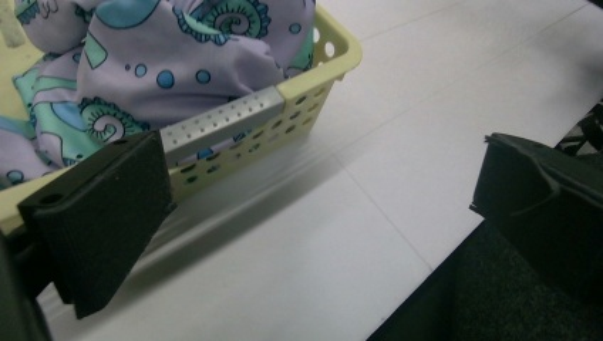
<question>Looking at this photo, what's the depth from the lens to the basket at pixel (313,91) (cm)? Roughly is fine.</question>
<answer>16 cm or so.</answer>
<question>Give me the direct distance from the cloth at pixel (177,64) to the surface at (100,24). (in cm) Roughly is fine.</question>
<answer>Approximately 4 cm.</answer>
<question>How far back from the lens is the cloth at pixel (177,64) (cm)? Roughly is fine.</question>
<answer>It's 14 cm away.</answer>
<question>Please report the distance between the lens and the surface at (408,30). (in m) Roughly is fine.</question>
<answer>About 0.35 m.</answer>
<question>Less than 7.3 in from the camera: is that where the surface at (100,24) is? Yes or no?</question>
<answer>Yes</answer>
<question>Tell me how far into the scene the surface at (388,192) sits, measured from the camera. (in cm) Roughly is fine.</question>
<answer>The camera is 23 cm from the surface at (388,192).</answer>
